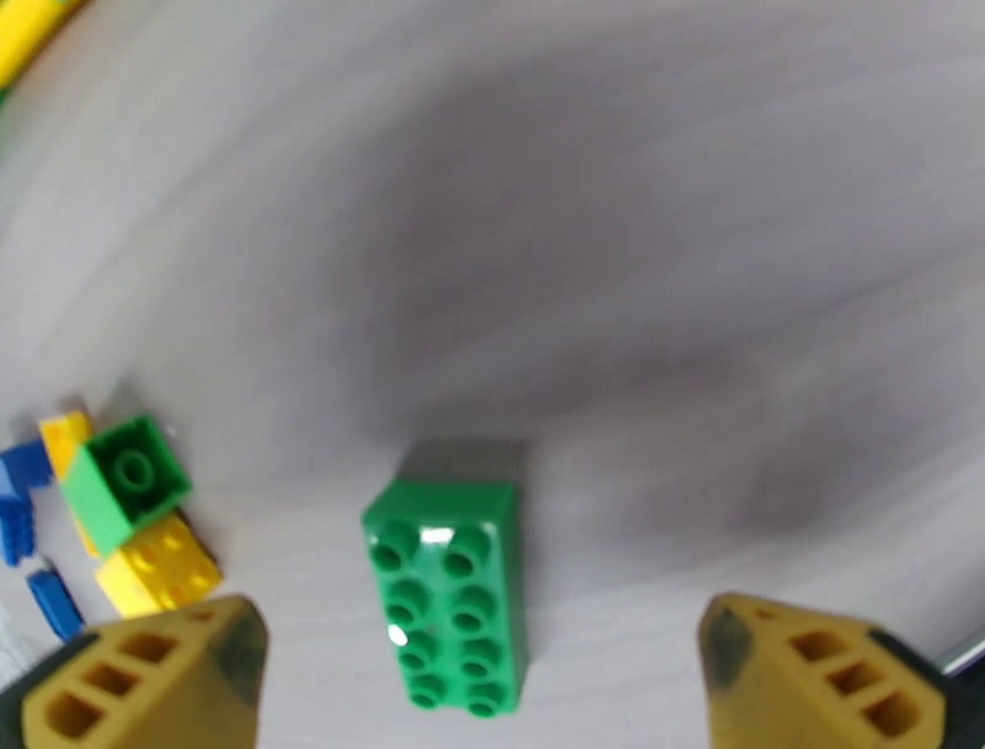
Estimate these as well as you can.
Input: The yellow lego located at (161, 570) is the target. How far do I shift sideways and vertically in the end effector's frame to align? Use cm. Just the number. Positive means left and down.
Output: [+10.8, +3.1]
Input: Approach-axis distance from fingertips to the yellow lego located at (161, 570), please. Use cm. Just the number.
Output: 3.1
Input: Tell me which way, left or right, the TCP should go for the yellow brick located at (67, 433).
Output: left
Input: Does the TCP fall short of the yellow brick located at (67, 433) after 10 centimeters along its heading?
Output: No
